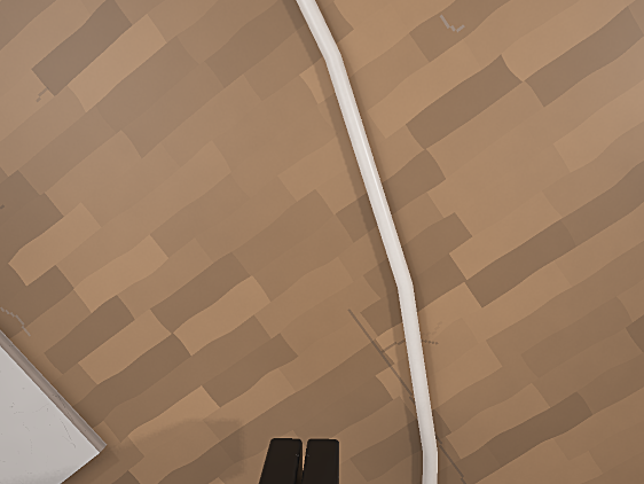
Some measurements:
1. i need the depth for the tile @ <15, 429>
I need it in inches.
Its depth is about 5.8 inches.
2. How much is the distance from the tile @ <15, 429> to the point at <407, 33>, in inches?
Close to 6.4 inches.
3. Where along the depth axis is the point at <407, 33>, counting from the camera, in inches?
Its depth is about 4.9 inches.
4. How far from the point at <484, 366> is the point at <94, 237>, in inches?
4.6 inches or so.
5. What is the Euclidean distance between the point at <199, 60> and the point at <424, 463>, in inches?
Just about 5.1 inches.
